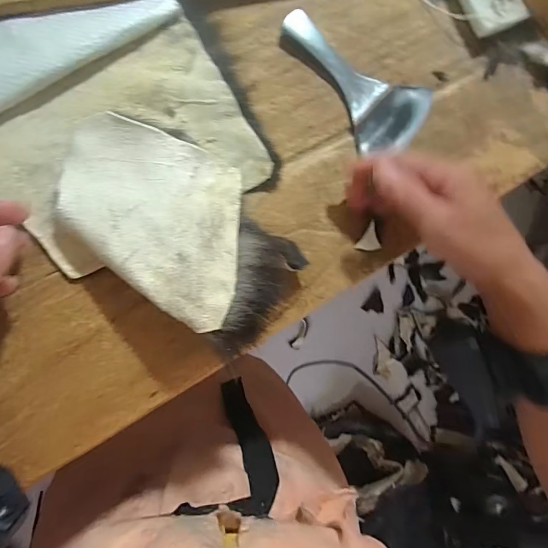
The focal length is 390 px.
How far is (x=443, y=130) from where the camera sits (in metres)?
0.334

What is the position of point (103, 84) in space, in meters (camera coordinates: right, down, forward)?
(-0.128, -0.142, 0.267)

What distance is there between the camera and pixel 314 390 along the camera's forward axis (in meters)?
1.315

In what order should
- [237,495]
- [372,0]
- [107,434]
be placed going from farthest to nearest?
[237,495] → [372,0] → [107,434]

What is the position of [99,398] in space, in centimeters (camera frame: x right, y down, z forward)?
(-12.4, 8.5, 27.8)

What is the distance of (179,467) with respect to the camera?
376mm

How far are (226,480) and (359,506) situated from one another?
42.52 inches

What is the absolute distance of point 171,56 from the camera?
10.82 inches

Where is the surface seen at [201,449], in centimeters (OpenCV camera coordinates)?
(-7.2, 16.5, 39.6)

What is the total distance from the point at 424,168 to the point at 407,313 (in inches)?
46.85

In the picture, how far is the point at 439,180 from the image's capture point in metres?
0.255

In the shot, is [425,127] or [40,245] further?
[425,127]

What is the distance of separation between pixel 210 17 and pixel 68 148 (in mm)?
152

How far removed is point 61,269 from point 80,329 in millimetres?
45

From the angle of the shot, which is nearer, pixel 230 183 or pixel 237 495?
pixel 230 183

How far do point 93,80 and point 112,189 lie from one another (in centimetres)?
9.0

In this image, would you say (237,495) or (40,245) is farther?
(237,495)

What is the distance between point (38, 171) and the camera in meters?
0.257

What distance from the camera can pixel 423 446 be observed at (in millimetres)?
1408

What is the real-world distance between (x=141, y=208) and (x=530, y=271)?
0.252 m

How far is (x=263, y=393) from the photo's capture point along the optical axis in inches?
22.88

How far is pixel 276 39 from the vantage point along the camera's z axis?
301 millimetres

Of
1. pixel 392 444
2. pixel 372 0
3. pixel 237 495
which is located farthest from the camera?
pixel 392 444
